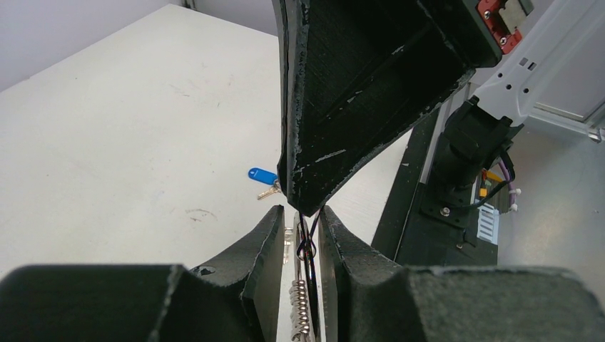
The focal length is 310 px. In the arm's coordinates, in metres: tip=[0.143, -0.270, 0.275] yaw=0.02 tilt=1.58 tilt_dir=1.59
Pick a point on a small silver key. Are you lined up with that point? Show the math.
Small silver key: at (265, 192)
Going straight down, the gripper lands at: (303, 211)
Error right in the picture ≈ -0.039 m
Error up in the picture ≈ 0.193 m
Picture right, in the arm's axes = (cos(yaw), sin(yaw)) = (cos(0.02), sin(0.02)) = (1.000, 0.020)
Picture up, in the arm's axes = (-sin(yaw), cos(yaw)) = (-0.020, 1.000)
Move = error right × picture right + error up × picture up = -0.039 × (1.000, 0.020) + 0.193 × (-0.020, 1.000) = (-0.043, 0.192) m
New position = tip + move = (0.143, -0.270) + (-0.043, 0.192) = (0.100, -0.078) m
Distance to move = √((-0.043)² + 0.192²) = 0.197 m
Lined up (within 0.02 m)? 0.197 ≥ 0.02, so no
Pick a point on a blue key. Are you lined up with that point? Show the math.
Blue key: at (259, 174)
Going straight down, the gripper lands at: (303, 211)
Error right in the picture ≈ -0.051 m
Error up in the picture ≈ 0.226 m
Picture right, in the arm's axes = (cos(yaw), sin(yaw)) = (cos(0.02), sin(0.02)) = (1.000, 0.020)
Picture up, in the arm's axes = (-sin(yaw), cos(yaw)) = (-0.020, 1.000)
Move = error right × picture right + error up × picture up = -0.051 × (1.000, 0.020) + 0.226 × (-0.020, 1.000) = (-0.056, 0.225) m
New position = tip + move = (0.143, -0.270) + (-0.056, 0.225) = (0.087, -0.045) m
Distance to move = √((-0.056)² + 0.225²) = 0.232 m
Lined up (within 0.02 m)? 0.232 ≥ 0.02, so no
